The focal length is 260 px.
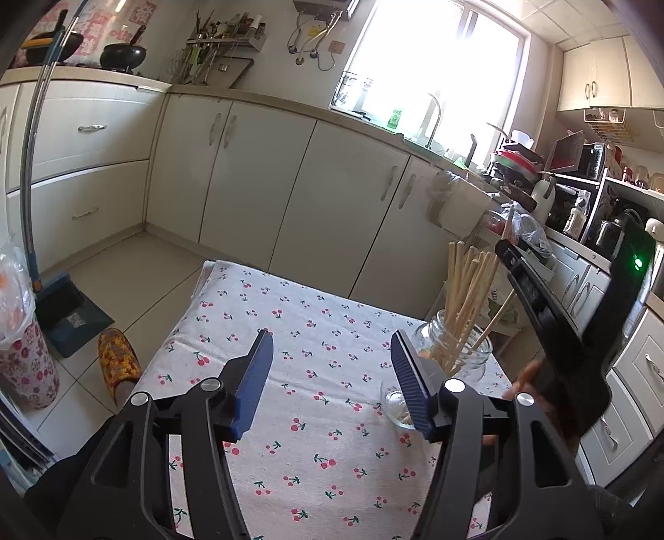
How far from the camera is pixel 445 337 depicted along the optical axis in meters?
0.196

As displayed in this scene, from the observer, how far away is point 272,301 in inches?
13.65

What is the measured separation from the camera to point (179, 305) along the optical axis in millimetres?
826

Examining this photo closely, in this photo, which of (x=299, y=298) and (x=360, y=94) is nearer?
(x=299, y=298)

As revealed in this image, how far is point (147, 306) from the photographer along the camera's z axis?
0.740 meters

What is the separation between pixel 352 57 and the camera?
45.41 inches

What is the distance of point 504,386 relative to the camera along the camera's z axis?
0.330 m

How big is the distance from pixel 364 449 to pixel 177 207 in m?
1.216

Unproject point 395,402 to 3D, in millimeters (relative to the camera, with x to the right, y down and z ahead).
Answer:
(69, 139, 239)

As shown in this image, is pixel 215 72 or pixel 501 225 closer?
pixel 501 225

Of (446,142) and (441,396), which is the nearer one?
(441,396)

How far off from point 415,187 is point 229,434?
3.219 feet

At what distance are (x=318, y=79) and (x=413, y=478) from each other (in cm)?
166.9

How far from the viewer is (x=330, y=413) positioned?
22.1 centimetres

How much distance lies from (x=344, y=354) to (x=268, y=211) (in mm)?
825

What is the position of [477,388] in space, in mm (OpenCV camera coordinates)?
(226, 180, 315)

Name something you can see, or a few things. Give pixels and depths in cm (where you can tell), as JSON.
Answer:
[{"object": "glass jar", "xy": [452, 353]}, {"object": "table ran cream kitchen cabinets", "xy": [257, 175], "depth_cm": 94.6}, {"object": "dustpan", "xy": [69, 320]}, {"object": "cherry-print tablecloth", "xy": [311, 374], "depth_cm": 26.0}, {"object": "patterned slipper", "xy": [118, 357], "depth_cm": 43.6}]

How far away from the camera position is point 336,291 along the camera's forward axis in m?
1.123
